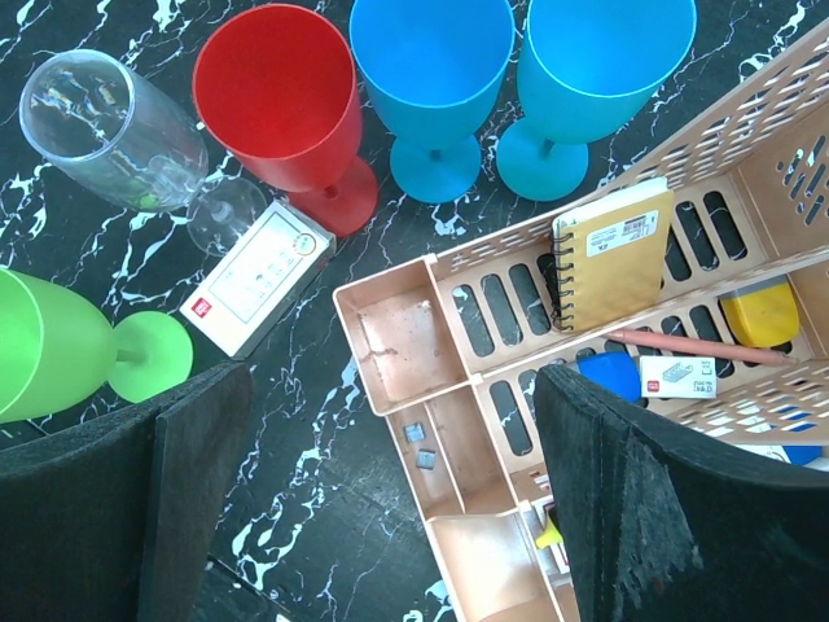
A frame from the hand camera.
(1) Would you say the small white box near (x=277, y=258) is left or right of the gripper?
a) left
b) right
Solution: a
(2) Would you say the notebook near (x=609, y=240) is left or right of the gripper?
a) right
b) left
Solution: a
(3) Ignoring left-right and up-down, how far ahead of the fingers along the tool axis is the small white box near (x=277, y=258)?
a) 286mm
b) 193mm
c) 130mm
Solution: b
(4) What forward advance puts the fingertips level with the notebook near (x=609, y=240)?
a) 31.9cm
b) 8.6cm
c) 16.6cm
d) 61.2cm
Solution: c
